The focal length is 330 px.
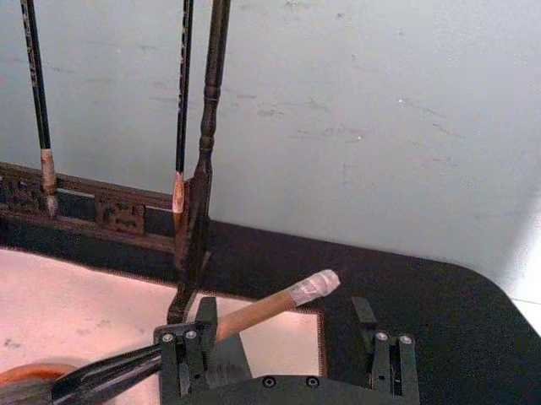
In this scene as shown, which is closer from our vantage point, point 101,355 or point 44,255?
point 101,355

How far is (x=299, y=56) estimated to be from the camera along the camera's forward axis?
1.280ft

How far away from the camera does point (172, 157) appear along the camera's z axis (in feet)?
1.525

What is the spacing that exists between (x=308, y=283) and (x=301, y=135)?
251 millimetres

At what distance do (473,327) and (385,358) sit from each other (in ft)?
0.963

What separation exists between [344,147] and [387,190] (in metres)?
0.085

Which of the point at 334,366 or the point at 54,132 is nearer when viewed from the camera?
the point at 334,366

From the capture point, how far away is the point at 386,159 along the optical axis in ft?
1.407

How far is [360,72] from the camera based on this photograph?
15.30 inches

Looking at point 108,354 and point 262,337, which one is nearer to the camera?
point 108,354

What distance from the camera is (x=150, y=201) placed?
30.4cm

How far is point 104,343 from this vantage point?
279mm

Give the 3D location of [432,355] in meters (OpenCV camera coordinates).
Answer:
(0.156, 0.146, 0.315)

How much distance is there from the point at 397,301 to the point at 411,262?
0.303 ft

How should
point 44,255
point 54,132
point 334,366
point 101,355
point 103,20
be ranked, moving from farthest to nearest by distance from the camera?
point 54,132 → point 103,20 → point 44,255 → point 334,366 → point 101,355

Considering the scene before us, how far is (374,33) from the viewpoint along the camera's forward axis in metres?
0.369

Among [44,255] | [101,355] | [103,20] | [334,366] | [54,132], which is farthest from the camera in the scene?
[54,132]

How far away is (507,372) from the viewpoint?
307mm

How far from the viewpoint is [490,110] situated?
388 millimetres

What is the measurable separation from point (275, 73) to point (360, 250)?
262 mm

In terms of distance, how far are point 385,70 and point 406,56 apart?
0.025 meters

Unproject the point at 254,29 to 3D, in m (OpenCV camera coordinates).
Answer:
(-0.017, -0.202, 0.383)

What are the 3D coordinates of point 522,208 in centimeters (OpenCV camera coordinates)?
(33.4, 0.8, 43.4)
